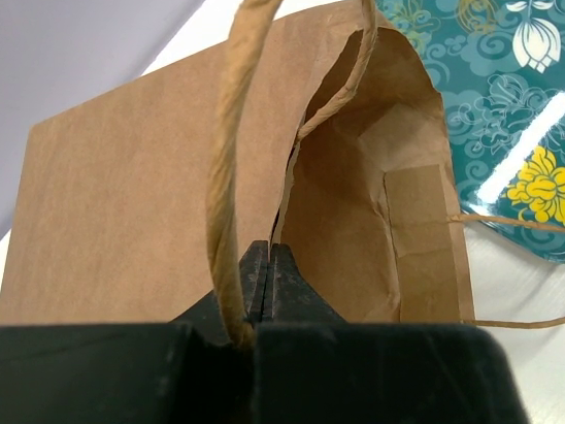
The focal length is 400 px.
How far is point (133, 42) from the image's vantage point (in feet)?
1.46

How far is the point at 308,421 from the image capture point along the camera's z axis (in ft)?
0.10

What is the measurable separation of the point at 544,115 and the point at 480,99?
4.8cm

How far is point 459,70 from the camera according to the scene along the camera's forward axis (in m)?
0.34

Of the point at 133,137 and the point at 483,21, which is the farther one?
the point at 483,21

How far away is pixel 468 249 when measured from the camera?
306 millimetres

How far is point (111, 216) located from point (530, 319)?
0.946 feet

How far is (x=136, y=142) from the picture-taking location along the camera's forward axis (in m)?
0.24

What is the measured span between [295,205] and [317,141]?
52 mm

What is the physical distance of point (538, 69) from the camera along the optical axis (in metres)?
0.32

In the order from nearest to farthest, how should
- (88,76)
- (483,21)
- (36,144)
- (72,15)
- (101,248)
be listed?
(101,248) < (36,144) < (483,21) < (72,15) < (88,76)

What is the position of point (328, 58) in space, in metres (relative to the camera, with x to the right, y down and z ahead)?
(0.019, -0.064, 0.165)

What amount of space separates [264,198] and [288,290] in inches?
2.44

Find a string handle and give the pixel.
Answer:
(226, 158)

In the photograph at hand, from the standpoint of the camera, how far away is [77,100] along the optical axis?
44.4cm

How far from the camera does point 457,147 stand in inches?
12.76

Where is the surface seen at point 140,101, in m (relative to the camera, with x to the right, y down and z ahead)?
(-0.087, -0.067, 0.246)

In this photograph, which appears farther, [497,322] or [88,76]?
[88,76]
